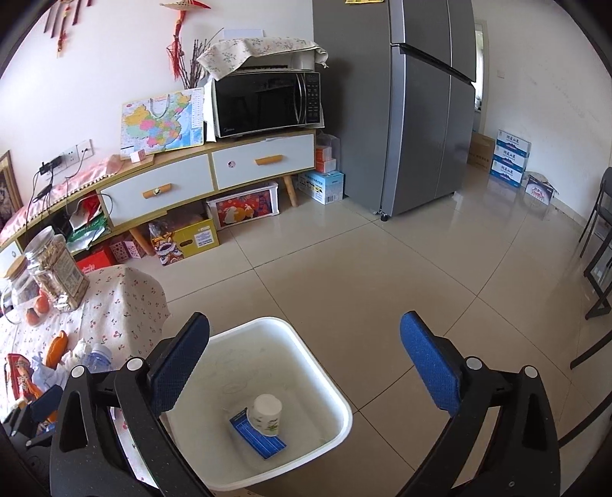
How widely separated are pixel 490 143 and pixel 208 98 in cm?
270.0

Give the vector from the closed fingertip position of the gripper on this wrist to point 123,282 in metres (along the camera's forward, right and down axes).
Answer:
(0.217, -0.347, 0.027)

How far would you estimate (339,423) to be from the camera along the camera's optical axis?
0.810ft

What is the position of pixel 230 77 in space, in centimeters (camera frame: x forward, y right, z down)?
(64.7, -27.0, -61.4)

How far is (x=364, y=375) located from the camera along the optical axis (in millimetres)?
514

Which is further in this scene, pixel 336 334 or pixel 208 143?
pixel 208 143

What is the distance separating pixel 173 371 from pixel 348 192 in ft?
4.074

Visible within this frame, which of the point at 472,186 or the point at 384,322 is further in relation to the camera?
the point at 472,186

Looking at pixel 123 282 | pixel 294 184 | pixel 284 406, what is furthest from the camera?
pixel 294 184

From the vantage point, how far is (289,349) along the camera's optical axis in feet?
1.150

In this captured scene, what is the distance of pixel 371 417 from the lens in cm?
42.2

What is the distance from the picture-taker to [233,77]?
0.652 meters

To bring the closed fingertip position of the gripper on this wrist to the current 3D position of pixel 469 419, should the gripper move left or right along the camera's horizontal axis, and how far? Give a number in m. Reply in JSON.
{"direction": "right", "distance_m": 0.042}

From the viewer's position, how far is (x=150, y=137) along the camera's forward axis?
78.3 centimetres

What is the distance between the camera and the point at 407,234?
3.249ft

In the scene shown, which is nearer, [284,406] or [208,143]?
[284,406]

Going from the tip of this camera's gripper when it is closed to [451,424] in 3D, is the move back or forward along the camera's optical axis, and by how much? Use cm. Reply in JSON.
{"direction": "back", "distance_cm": 9.0}

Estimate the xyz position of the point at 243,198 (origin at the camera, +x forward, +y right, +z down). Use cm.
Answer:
(103.6, -28.4, -23.1)

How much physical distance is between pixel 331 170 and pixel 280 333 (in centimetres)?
101.6

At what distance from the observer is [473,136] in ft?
6.441

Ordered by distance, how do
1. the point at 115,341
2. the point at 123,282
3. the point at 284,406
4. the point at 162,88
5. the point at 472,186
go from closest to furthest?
the point at 115,341
the point at 123,282
the point at 284,406
the point at 162,88
the point at 472,186

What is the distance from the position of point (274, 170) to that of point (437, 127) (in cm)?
81.5

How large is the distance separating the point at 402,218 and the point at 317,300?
0.662 metres

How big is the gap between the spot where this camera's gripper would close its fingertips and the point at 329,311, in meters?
0.578

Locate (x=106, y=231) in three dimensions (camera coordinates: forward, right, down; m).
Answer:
(0.688, -0.796, -0.070)

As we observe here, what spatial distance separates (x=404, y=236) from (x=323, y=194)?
471mm

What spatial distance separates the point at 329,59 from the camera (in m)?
0.885
